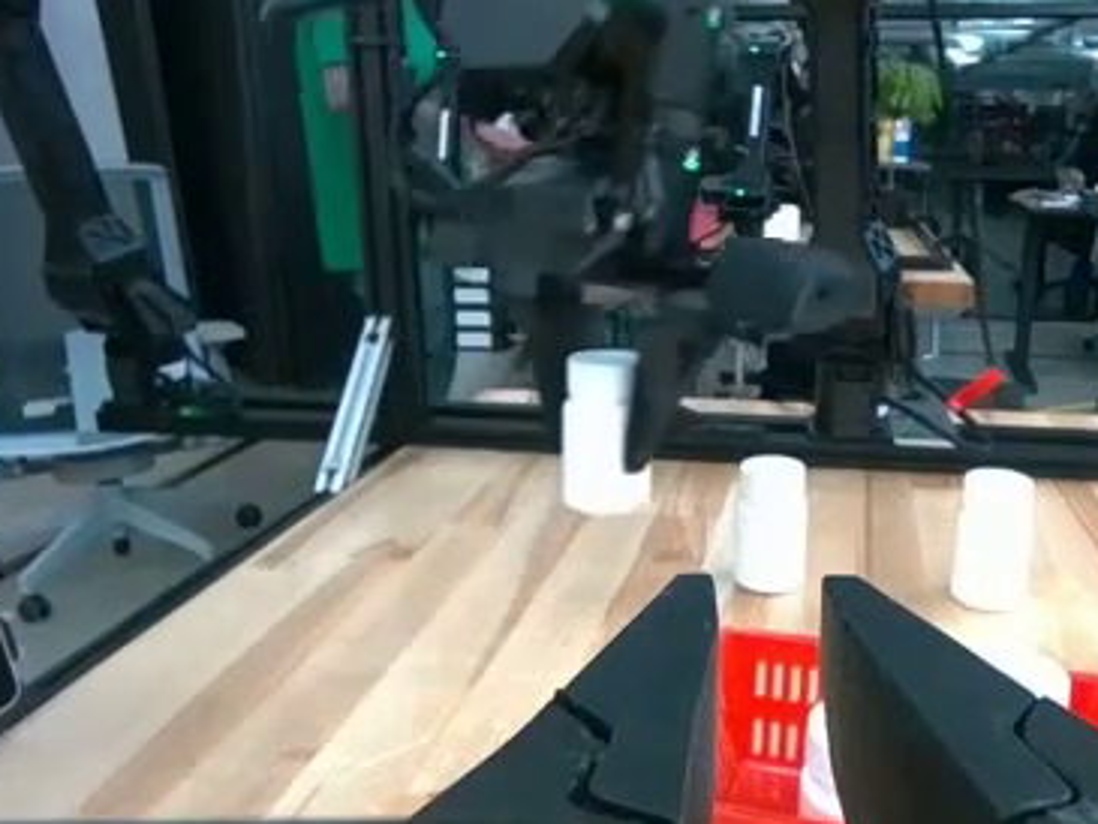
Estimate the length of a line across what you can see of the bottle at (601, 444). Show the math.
True span ~ 7.5 cm
Opposite edges: (593, 350), (608, 511)
Span in pixels = sqrt((608 - 593)**2 + (511 - 350)**2) = 162 px
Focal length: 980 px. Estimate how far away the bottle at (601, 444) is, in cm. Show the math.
Distance from the camera = focal length * true span / span in pixels = 980 * 7.5 / 162 = 45.4 cm
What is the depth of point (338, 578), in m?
0.567
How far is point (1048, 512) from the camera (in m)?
0.677
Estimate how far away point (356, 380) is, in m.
0.753
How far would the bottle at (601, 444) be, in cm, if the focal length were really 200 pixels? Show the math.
Distance from the camera = focal length * true span / span in pixels = 200 * 7.5 / 162 = 9.3 cm
